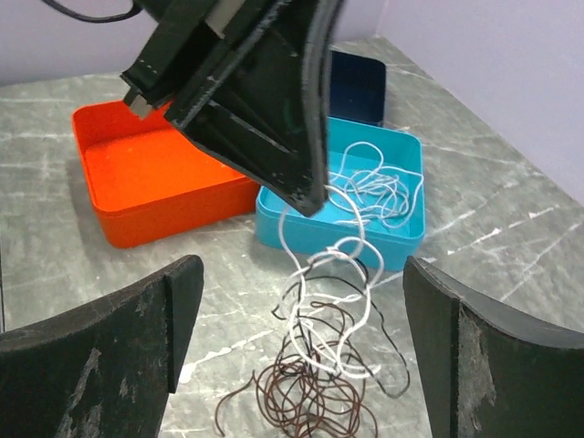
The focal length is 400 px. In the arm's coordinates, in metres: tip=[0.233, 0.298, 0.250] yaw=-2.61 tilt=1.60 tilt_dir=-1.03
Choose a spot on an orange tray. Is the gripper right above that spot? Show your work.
Orange tray: at (129, 151)
Spot straight below the gripper: (266, 431)
Error right in the picture ≈ -0.209 m
Error up in the picture ≈ 0.320 m
Picture right, in the arm's axes = (cos(yaw), sin(yaw)) = (cos(-2.61), sin(-2.61)) = (-0.862, -0.507)
Picture up, in the arm's axes = (-sin(yaw), cos(yaw)) = (0.507, -0.862)
Move = error right * picture right + error up * picture up = -0.209 * (-0.862, -0.507) + 0.320 * (0.507, -0.862) = (0.342, -0.170) m
New position = tip + move = (0.233, 0.298) + (0.342, -0.170) = (0.575, 0.128) m
Distance to move = sqrt(0.342^2 + (-0.170)^2) = 0.382 m
Lined up (within 0.02 m)? 0.382 >= 0.02, so no
